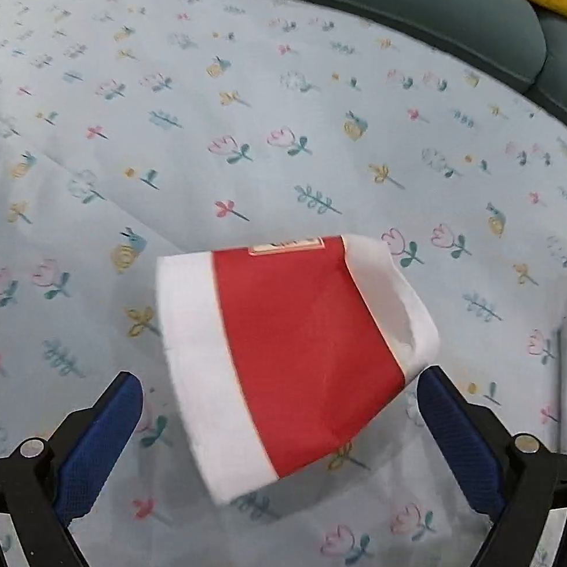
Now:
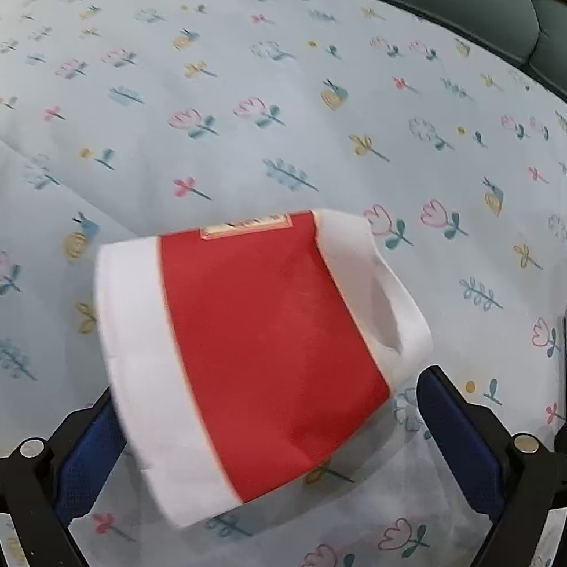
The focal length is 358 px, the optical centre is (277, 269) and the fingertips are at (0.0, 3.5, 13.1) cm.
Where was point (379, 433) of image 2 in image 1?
[392, 426]
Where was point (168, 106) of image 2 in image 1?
[206, 132]
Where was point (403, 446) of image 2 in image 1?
[412, 439]
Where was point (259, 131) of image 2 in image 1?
[289, 159]
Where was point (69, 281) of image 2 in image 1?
[118, 289]
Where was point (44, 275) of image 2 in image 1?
[93, 283]
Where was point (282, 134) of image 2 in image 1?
[310, 162]
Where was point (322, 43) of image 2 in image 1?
[344, 75]
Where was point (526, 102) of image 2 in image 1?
[530, 129]
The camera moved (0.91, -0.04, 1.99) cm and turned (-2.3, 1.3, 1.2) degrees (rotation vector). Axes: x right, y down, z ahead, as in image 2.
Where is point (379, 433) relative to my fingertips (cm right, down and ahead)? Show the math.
Same point in image 1: (392, 426)
Lens distortion: noticeable, but triangulation still works here
Without the rotation = (392, 426) rotated by (2.3, -1.3, -1.2) degrees = (384, 406)
Shift in y = 406 - 433 = -27 px
Pixels from centre = 406 - 269 = 137 px
Depth = (focal length · move down - pixels from centre · move ahead) / shift = (358 · (-0.04) - 137 · 1.99) / (-27) = (-14.32 - 272.63) / (-27) = -286.95 / (-27) = 10.6 cm
Right of the camera ≈ 3.4 cm
Down from the camera ≈ 5.4 cm
Offset = (right, down, depth) - fingertips = (3.4, 5.4, 10.6) - (0.0, 3.5, 13.1) = (3.4, 1.9, -2.5) cm
Is that point where the fingertips would close? maybe
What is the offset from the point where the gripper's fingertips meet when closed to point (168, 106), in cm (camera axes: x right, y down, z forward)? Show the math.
Same point in image 1: (206, 132)
Lens distortion: too large to triangulate
Estimated depth ≈ 15.4 cm
Right of the camera ≈ -5.3 cm
Down from the camera ≈ -7.9 cm
Offset = (right, down, depth) - fingertips = (-5.3, -7.9, 15.4) - (0.0, 3.5, 13.1) = (-5.3, -11.4, 2.3) cm
Is that point where the fingertips would close? no
